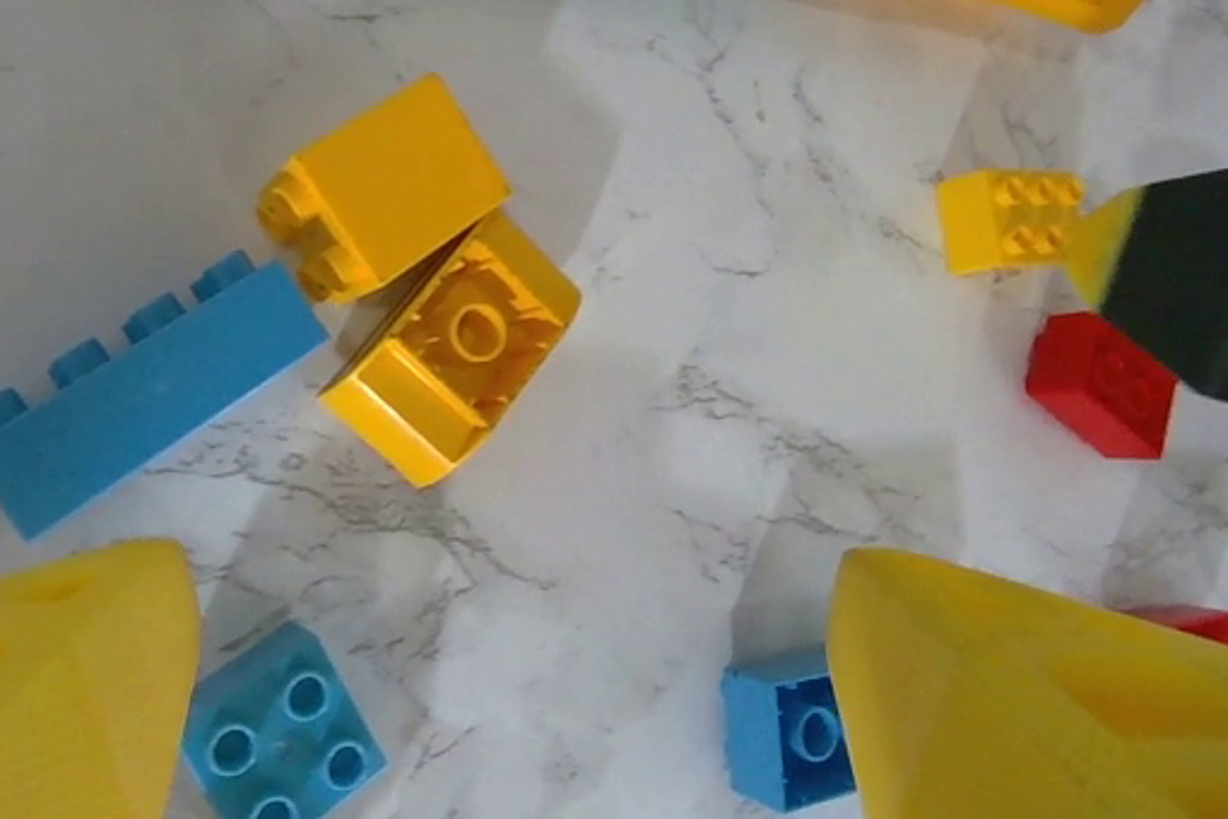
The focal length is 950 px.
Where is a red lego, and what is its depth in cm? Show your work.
Position in the image: (1094, 376)
Edges: (1038, 336), (1163, 434)
Apparent size = √((1163 - 1038)² + (434 - 336)²) = 159 px
Actual size ≈ 5.2 cm
Distance = focal length · actual size / apparent size = 950 · 5.2 / 159 = 31.1 cm
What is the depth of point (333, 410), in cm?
20.8
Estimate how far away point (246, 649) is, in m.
0.199
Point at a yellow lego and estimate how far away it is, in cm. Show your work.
Position in the image: (398, 181)
Edges: (297, 247), (475, 132)
Apparent size = √((475 - 297)² + (247 - 132)²) = 212 px
Actual size ≈ 4.6 cm
Distance = focal length · actual size / apparent size = 950 · 4.6 / 212 = 20.6 cm
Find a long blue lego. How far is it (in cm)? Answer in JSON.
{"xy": [51, 458], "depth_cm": 15.9}
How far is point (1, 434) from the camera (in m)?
0.156
